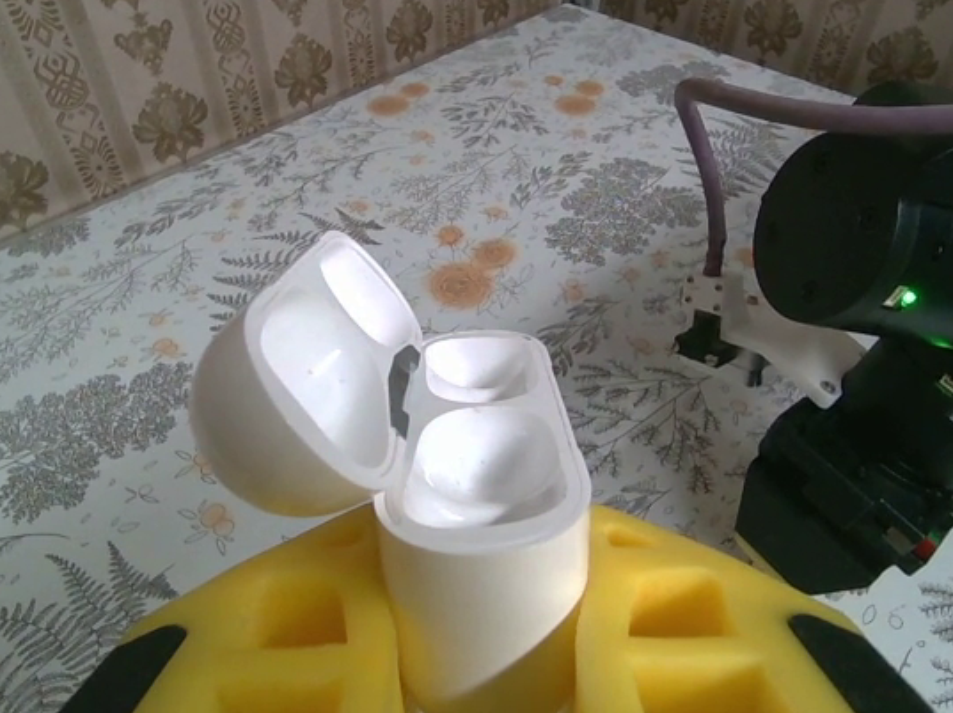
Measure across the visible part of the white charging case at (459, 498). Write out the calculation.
Physical size ≈ 4.4 cm
Edges: (268, 288), (566, 616)
Size in the image = √((566 − 268)² + (616 − 288)²) = 443 px
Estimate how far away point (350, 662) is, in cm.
5.8
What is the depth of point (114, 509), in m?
0.351
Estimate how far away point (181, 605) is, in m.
0.066
